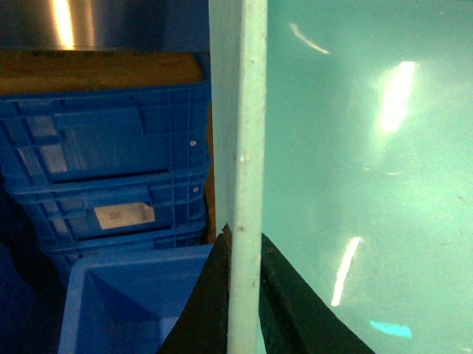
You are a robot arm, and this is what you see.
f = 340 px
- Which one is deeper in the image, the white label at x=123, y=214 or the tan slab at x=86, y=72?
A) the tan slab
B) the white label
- B
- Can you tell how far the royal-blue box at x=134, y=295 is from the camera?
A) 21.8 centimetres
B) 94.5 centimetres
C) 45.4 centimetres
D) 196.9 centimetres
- C
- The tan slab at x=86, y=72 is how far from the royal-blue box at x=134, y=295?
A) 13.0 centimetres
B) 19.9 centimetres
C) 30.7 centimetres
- C
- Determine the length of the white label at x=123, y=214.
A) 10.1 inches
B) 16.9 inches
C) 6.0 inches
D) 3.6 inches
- D
